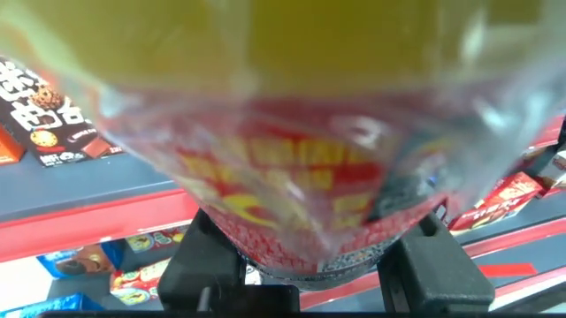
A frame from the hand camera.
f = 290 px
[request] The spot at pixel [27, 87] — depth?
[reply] 24.3 centimeters.
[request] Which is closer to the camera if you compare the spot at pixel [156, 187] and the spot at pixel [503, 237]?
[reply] The spot at pixel [156, 187].
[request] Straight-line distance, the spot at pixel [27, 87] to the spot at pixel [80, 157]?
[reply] 8.4 centimeters.
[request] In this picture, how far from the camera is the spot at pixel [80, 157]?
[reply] 30.3 centimeters.
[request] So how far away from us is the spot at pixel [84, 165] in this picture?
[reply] 30.4 centimeters.
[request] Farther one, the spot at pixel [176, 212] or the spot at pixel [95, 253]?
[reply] The spot at pixel [95, 253].
